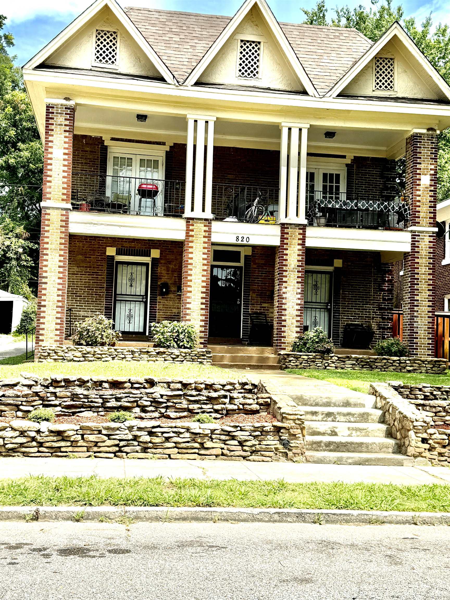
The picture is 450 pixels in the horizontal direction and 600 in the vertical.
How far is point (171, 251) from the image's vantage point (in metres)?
19.7

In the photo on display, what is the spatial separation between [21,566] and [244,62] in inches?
637

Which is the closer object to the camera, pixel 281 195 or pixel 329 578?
pixel 329 578

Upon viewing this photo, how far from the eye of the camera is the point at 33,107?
60.5 ft

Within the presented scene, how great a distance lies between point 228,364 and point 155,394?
690cm

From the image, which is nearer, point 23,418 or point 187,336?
point 23,418

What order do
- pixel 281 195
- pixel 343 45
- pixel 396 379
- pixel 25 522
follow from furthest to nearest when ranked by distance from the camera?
pixel 343 45 > pixel 281 195 > pixel 396 379 > pixel 25 522

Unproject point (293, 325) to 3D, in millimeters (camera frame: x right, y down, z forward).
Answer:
(1952, 743, 17406)

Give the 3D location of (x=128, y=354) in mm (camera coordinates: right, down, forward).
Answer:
(-2493, 1393, 15648)

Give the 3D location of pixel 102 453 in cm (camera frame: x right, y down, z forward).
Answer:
(-172, 216, 853)

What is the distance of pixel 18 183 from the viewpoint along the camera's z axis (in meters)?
38.9

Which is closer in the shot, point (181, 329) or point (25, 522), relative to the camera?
point (25, 522)

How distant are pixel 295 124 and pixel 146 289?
22.8 feet

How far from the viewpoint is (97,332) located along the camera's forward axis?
1599cm

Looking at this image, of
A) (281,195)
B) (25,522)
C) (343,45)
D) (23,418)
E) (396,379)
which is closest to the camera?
(25,522)

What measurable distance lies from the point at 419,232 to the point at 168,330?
8189mm

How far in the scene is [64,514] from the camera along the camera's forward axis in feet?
19.6

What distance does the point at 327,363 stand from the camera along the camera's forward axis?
55.1 ft

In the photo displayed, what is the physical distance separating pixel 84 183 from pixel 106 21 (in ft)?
15.9

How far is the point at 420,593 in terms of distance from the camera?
4469 millimetres

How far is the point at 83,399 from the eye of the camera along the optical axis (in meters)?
9.76

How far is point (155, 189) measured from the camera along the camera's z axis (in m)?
18.3

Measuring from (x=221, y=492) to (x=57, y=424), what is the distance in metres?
2.92
